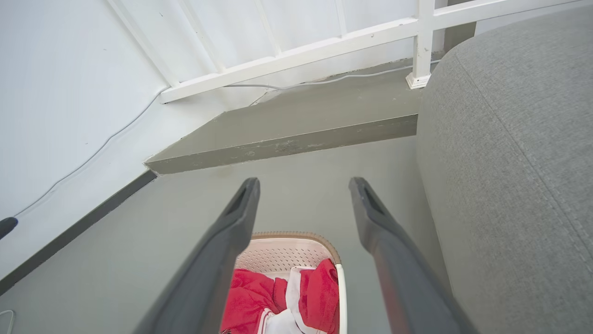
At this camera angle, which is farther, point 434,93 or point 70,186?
point 70,186

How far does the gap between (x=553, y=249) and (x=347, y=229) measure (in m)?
0.384

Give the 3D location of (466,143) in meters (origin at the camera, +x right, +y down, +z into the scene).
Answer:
(0.184, -0.026, 0.243)

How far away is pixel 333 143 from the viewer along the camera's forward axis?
2.282ft

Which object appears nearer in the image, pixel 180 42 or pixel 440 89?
pixel 440 89

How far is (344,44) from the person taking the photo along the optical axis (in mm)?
613

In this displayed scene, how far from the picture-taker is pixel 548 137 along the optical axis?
174 millimetres

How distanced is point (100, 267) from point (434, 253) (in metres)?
0.924

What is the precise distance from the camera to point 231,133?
0.828 metres

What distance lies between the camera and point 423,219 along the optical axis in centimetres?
47.3

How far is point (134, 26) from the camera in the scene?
2.144 ft

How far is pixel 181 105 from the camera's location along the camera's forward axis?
0.866 m

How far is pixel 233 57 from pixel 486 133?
0.916 meters

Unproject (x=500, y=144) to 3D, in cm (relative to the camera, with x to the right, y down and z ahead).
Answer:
(18.6, -2.1, 20.3)

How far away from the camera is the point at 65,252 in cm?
79.9

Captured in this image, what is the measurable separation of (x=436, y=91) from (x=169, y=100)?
82.2cm

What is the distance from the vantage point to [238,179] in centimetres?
75.4

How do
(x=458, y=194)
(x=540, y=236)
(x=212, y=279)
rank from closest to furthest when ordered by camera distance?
(x=212, y=279) → (x=540, y=236) → (x=458, y=194)

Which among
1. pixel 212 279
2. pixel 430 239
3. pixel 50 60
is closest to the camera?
pixel 212 279

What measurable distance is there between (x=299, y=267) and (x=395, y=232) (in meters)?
0.421

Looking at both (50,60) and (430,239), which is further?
(50,60)

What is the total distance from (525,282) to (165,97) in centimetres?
95.6

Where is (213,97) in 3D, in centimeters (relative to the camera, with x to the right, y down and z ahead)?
(-33.6, -28.1, 92.3)
